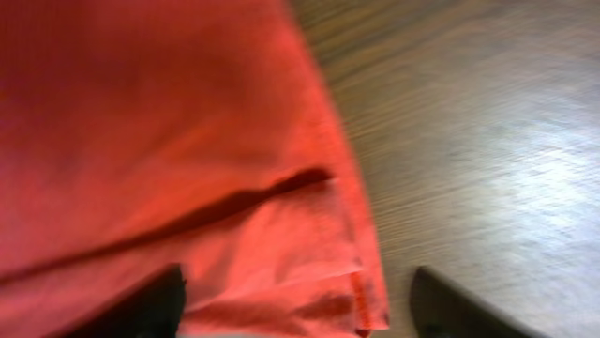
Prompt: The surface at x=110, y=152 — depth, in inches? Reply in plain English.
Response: The surface at x=110, y=152 is at a depth of 7 in.

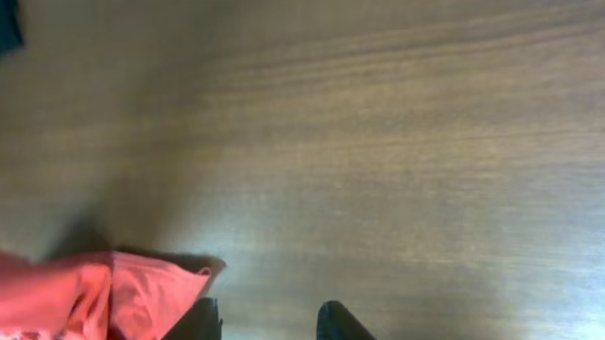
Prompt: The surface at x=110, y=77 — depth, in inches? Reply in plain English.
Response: The surface at x=110, y=77 is at a depth of 20 in.

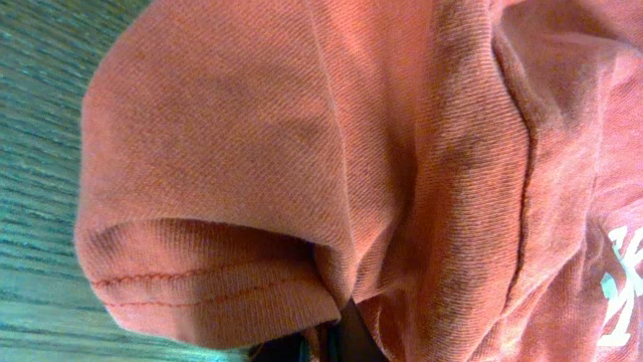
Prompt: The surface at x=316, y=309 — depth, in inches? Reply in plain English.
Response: The surface at x=316, y=309 is at a depth of 3 in.

